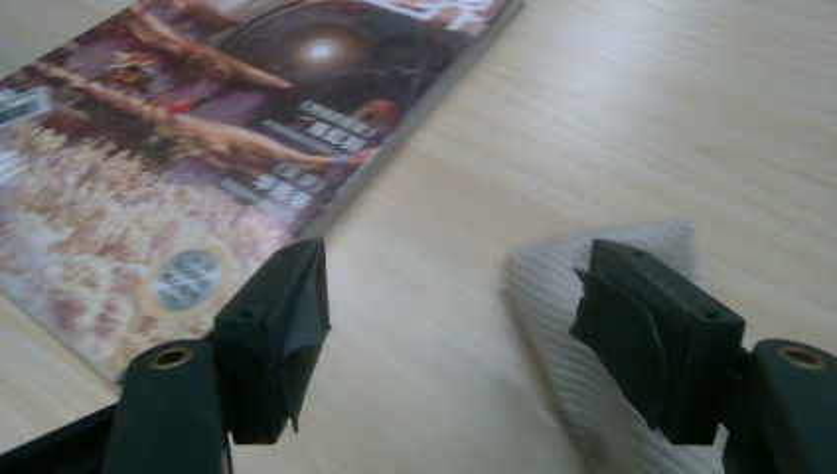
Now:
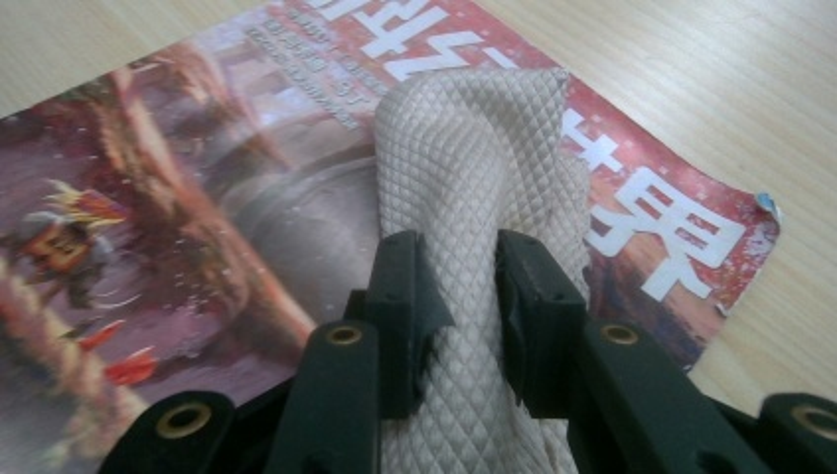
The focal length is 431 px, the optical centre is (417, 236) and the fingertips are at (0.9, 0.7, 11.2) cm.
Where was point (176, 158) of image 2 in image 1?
[177, 32]
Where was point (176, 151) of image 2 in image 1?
[175, 29]
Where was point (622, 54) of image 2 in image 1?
out of view
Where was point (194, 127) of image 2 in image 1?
[182, 18]
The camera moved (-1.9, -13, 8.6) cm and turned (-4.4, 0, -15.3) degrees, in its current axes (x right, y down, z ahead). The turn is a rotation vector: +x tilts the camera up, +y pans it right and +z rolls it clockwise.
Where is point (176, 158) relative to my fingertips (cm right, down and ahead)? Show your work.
Match in image 1: (177, 32)
Lens distortion: small
Corrected for the turn = (177, 32) rotated by (4.4, 0, 15.3) degrees = (236, -70)
Parallax in y = -70 - 158 = -228 px
Pixels from centre = -70 - 236 = -306 px
Depth = (focal length * move down - pixels from centre * move ahead) / parallax = (431 * (-13) - (-306) * 8.6) / (-228) = (-5603 - (-2631.6)) / (-228) = -2971.4 / (-228) = 13.0 cm
Right of the camera = (x - centre x) * depth / focal length = (176 - 417) * 13.0 / 431 = -7.3 cm
Down from the camera = (y - centre y) * depth / focal length = (158 - 236) * 13.0 / 431 = -2.4 cm
Offset = (right, down, depth) - fingertips = (-7.3, -2.4, 13.0) - (0.9, 0.7, 11.2) = (-8.2, -3.1, 1.8) cm
Between the fingers? no
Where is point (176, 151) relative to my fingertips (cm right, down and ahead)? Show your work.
Match in image 1: (175, 29)
Lens distortion: small
Corrected for the turn = (175, 29) rotated by (4.4, 0, 15.3) degrees = (234, -73)
Parallax in y = -73 - 151 = -224 px
Pixels from centre = -73 - 236 = -309 px
Depth = (focal length * move down - pixels from centre * move ahead) / parallax = (431 * (-13) - (-309) * 8.6) / (-224) = (-5603 - (-2657.4)) / (-224) = -2945.6 / (-224) = 13.2 cm
Right of the camera = (x - centre x) * depth / focal length = (176 - 417) * 13.2 / 431 = -7.4 cm
Down from the camera = (y - centre y) * depth / focal length = (151 - 236) * 13.2 / 431 = -2.6 cm
Offset = (right, down, depth) - fingertips = (-7.4, -2.6, 13.2) - (0.9, 0.7, 11.2) = (-8.3, -3.3, 2.0) cm
Between the fingers? no
